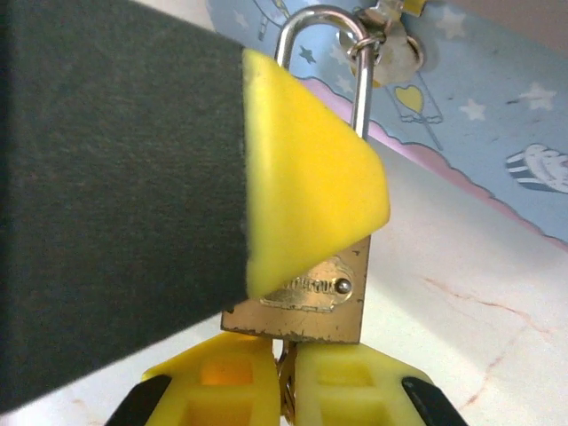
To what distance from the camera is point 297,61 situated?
0.414 ft

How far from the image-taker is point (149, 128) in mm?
42

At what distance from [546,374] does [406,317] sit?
0.158 ft

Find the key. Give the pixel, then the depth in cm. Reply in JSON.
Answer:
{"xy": [286, 355], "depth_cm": 7.7}

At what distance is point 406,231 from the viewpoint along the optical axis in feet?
0.458

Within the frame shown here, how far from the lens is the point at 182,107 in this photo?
0.043 metres

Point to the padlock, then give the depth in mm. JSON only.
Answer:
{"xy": [320, 293], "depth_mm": 71}

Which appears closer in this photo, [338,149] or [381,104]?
[338,149]

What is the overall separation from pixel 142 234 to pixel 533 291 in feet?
0.454

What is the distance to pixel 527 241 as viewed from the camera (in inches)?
5.05

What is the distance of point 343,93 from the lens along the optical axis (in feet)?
0.422

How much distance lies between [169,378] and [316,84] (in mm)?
112

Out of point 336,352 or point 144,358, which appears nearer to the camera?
point 336,352

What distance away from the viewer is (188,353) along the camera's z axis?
0.072 meters

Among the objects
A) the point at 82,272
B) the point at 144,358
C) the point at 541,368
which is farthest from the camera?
the point at 144,358

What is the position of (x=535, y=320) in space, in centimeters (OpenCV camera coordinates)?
(9.0, 3.8, 12.3)

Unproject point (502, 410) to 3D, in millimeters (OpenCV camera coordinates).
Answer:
(77, 69, 120)

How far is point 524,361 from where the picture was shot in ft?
0.398

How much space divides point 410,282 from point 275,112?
4.33 inches
